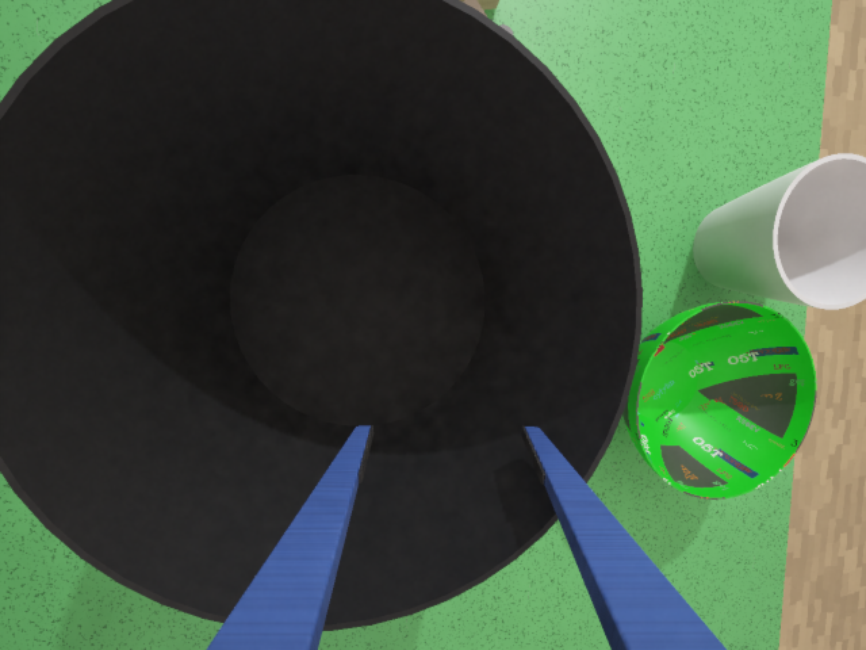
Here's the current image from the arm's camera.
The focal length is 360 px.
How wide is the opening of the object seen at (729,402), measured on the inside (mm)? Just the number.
142
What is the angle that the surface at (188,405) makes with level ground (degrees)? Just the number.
85
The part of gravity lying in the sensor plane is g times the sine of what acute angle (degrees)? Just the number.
9
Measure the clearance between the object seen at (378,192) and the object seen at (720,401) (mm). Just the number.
90
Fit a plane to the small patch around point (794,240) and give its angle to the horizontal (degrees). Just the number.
78
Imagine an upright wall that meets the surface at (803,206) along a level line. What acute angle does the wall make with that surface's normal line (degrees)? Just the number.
78
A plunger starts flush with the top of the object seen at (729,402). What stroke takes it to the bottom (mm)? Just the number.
63
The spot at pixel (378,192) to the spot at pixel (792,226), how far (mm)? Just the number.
347
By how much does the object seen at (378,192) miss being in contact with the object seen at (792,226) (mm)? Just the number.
168
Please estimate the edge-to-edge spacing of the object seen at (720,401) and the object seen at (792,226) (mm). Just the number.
11
